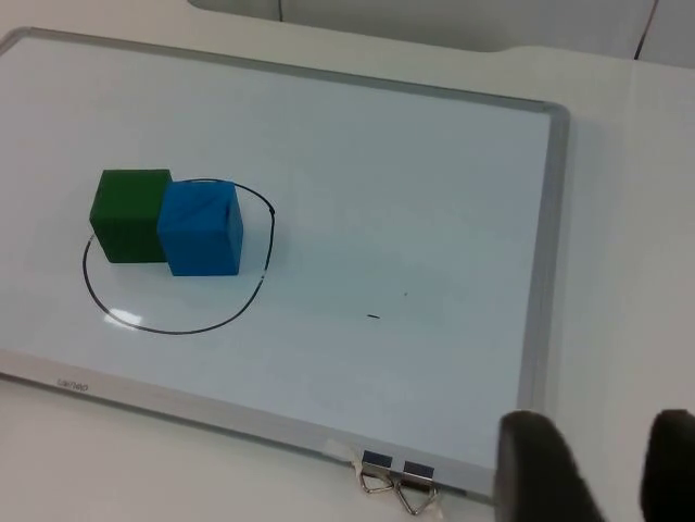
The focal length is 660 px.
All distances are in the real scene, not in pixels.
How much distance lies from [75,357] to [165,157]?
207mm

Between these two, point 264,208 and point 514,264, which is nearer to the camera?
point 514,264

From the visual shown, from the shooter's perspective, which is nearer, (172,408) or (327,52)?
(172,408)

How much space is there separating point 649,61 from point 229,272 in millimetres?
491

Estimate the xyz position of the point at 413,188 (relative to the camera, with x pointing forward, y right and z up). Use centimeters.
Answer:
(54.3, 5.5, 7.5)

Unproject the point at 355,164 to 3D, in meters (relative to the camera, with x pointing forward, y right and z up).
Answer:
(0.564, 0.008, 0.098)

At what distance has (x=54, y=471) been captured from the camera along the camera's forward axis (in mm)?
393

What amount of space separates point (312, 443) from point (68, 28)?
1.854 feet

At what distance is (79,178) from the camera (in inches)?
21.90

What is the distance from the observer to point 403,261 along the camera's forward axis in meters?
0.491

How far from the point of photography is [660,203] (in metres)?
0.535

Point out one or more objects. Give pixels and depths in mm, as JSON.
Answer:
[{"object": "blue cube", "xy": [199, 228], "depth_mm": 443}]

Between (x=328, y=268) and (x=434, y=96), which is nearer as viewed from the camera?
(x=328, y=268)

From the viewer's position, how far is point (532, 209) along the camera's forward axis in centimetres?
52.6

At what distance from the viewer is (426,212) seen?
0.524 m

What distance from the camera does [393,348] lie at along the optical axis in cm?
44.1

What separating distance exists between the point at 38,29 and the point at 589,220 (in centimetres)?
59.5

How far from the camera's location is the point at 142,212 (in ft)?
1.491
